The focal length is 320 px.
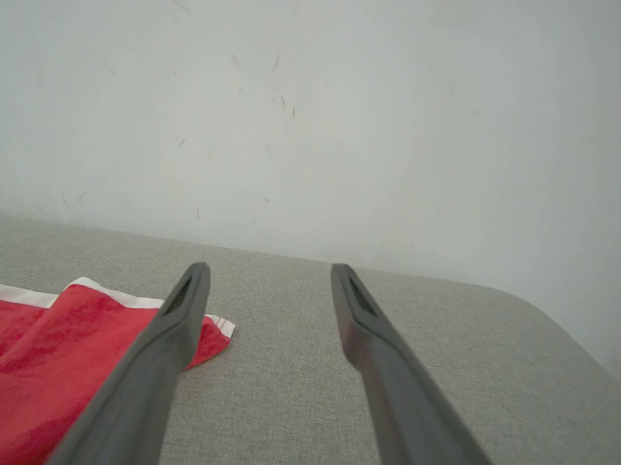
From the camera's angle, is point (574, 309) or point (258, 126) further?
point (574, 309)

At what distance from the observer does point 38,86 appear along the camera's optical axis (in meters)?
0.45

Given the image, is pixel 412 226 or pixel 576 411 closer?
pixel 576 411

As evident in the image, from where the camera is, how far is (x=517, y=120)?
0.49 m

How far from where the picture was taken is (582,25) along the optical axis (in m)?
0.43

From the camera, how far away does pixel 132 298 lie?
0.28 meters

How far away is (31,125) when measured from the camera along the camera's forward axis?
1.575 ft

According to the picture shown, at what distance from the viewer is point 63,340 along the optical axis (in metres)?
0.22

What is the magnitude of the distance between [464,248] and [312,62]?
1.314 ft

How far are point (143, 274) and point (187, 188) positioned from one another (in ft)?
0.76

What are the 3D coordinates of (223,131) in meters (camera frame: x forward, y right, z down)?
(0.488, -0.137, -0.160)

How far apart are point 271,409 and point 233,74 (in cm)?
42.9

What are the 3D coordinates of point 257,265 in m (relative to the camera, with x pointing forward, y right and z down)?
(0.405, -0.068, 0.043)

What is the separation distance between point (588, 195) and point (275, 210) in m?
0.50

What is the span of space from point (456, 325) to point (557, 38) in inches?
15.73

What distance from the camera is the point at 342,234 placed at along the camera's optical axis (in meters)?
0.58

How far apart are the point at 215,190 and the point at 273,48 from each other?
238mm

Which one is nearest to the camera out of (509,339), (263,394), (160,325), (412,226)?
(160,325)

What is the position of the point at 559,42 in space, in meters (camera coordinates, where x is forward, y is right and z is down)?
(0.442, 0.328, -0.252)

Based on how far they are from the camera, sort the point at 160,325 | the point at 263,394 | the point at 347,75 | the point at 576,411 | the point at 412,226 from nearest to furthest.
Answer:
1. the point at 160,325
2. the point at 263,394
3. the point at 576,411
4. the point at 347,75
5. the point at 412,226

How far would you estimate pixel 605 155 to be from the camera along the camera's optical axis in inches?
20.20

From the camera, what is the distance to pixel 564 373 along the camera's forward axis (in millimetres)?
345
